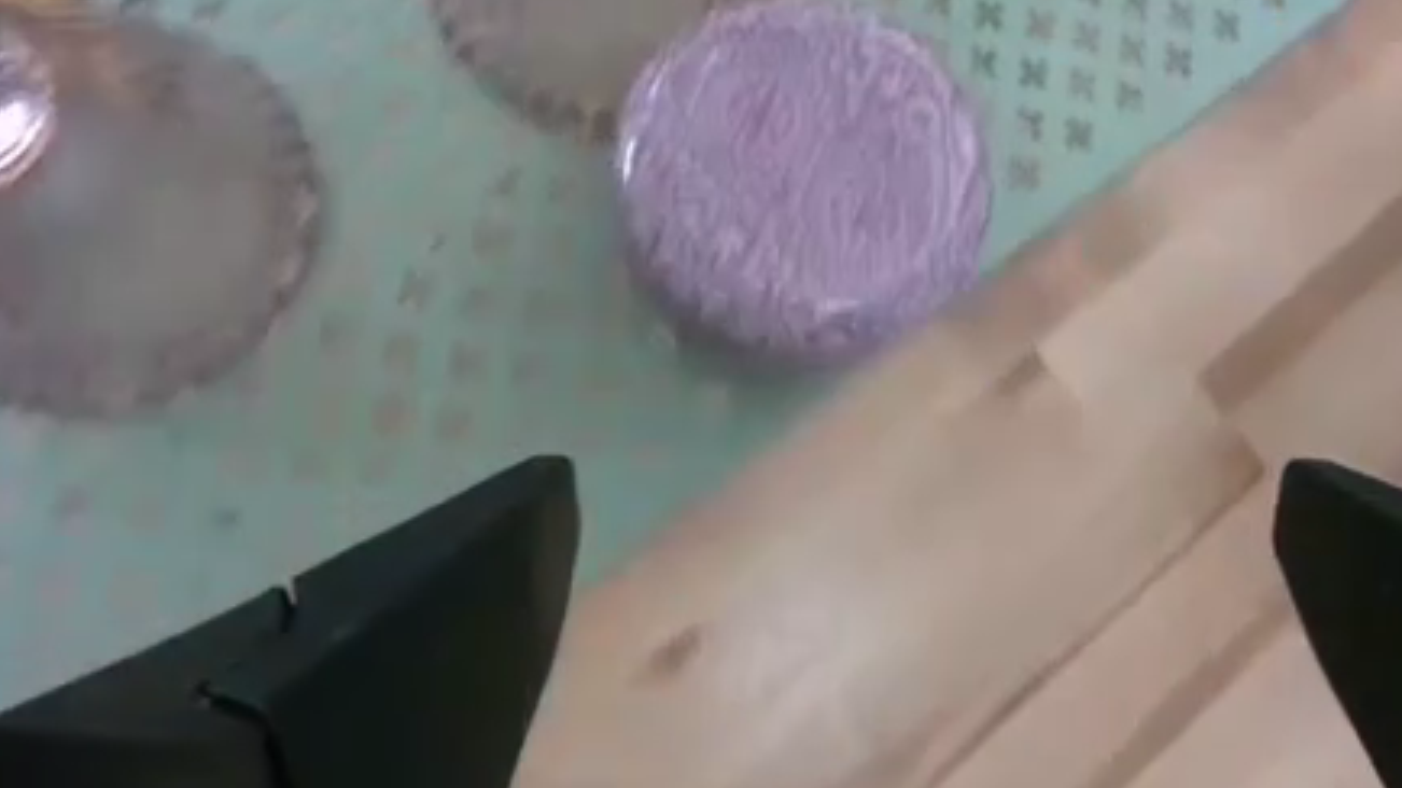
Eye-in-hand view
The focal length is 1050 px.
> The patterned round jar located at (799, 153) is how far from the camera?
Around 16.3 centimetres.
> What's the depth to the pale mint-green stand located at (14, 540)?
Around 17.2 centimetres.
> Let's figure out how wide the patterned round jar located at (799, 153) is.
Around 5.7 centimetres.
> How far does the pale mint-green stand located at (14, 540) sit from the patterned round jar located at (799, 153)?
Around 14.5 centimetres.
